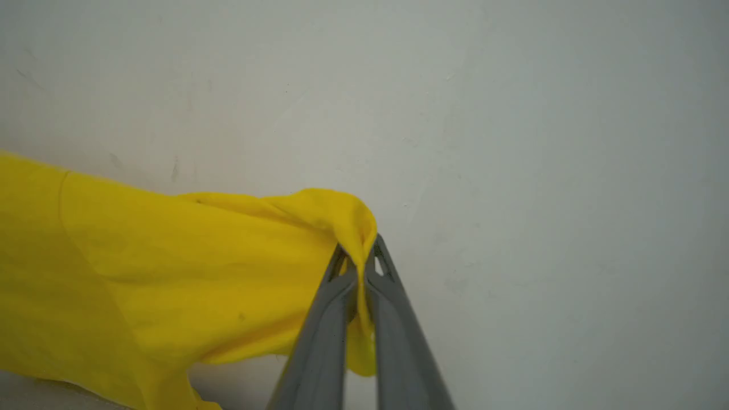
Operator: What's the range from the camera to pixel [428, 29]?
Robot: approximately 20.8 centimetres
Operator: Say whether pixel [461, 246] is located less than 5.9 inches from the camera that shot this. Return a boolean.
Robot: false
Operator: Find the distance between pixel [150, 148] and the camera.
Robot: approximately 25.1 centimetres
